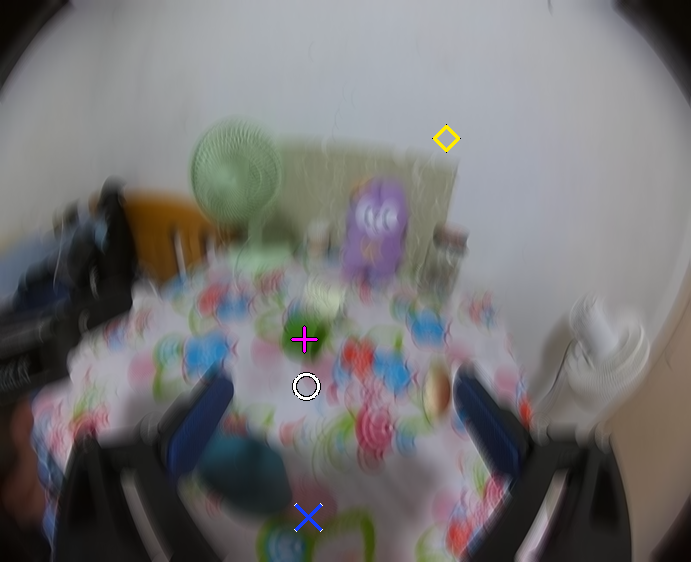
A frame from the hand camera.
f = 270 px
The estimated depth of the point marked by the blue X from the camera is 18.4 cm.
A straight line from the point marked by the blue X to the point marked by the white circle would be 17.2 cm long.
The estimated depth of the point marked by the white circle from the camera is 32.9 cm.
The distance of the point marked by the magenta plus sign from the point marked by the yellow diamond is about 52.6 cm.
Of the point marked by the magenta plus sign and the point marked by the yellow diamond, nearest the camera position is the point marked by the magenta plus sign.
